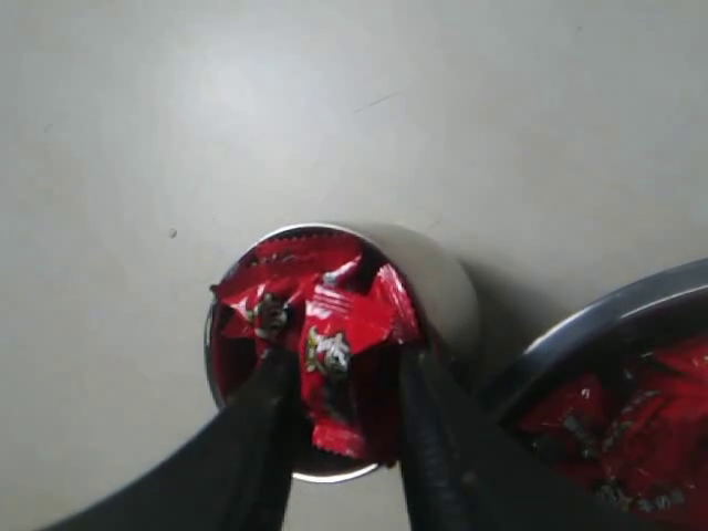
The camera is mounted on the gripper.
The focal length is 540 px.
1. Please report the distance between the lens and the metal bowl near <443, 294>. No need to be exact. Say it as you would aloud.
six inches
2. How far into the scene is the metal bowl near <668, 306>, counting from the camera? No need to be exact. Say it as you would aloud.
six inches
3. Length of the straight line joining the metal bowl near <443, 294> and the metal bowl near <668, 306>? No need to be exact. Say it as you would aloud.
two inches
